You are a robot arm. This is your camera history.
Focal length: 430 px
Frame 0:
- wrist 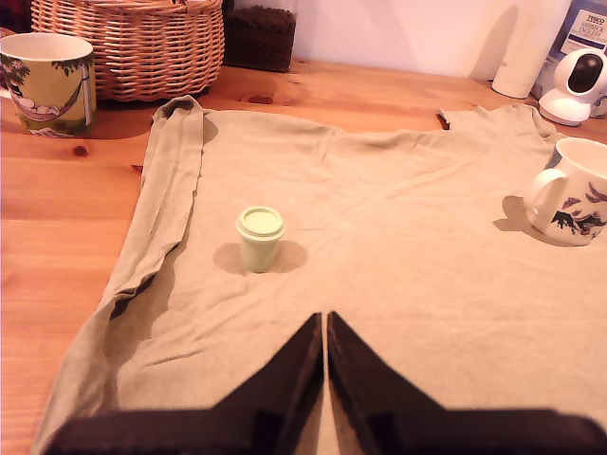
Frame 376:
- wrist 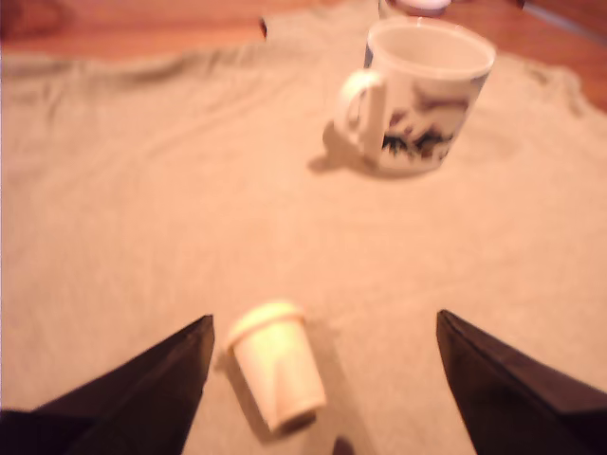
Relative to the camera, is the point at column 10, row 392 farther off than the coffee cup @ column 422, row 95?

nope

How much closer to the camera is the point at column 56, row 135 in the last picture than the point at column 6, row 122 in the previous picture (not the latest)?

14.3 centimetres

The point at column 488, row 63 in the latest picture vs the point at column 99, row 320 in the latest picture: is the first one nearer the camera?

nope

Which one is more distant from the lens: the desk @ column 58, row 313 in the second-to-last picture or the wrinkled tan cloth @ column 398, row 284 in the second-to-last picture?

the wrinkled tan cloth

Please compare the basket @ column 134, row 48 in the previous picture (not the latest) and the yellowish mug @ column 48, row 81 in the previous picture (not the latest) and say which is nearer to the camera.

the yellowish mug

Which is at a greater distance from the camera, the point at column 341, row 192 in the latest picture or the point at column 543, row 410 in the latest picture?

the point at column 341, row 192 in the latest picture

